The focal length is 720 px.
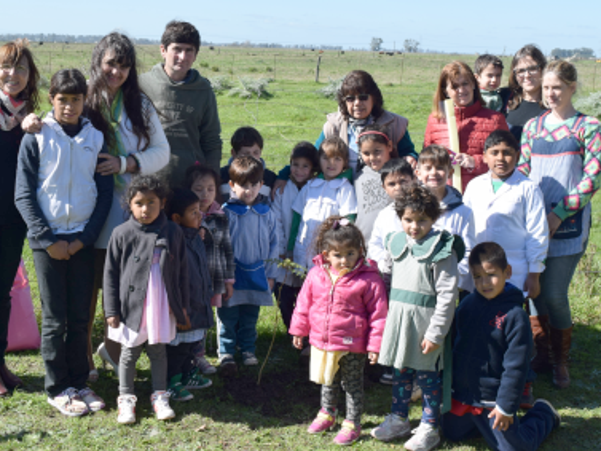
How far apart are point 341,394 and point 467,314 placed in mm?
1164

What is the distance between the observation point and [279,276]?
491 centimetres

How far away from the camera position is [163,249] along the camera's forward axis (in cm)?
410

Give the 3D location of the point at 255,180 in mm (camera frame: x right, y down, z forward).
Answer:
(-293, -292, 4712)

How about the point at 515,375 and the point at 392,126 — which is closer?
the point at 515,375

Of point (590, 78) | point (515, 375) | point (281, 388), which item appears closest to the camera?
point (515, 375)

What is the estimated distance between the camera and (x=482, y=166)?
484 centimetres

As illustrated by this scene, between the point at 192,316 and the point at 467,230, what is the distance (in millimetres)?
1708

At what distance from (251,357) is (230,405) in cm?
63

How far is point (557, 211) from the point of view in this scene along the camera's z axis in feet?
14.8

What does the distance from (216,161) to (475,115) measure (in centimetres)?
181

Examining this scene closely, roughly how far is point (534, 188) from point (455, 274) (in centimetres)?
82

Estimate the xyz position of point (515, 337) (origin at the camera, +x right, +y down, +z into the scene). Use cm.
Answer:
(114, 59, 386)

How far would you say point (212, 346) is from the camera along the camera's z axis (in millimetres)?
5518

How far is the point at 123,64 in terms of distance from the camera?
165 inches

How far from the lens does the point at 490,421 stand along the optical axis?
3.95 meters

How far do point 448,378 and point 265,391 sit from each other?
1318mm

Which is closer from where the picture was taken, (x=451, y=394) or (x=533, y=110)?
(x=451, y=394)

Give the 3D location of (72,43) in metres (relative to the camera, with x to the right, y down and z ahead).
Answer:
(-24.49, -19.54, 76.49)

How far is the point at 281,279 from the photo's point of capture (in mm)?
4931

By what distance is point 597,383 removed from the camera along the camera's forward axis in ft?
16.8

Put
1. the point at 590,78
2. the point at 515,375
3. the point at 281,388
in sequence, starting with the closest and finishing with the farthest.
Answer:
the point at 515,375 → the point at 281,388 → the point at 590,78
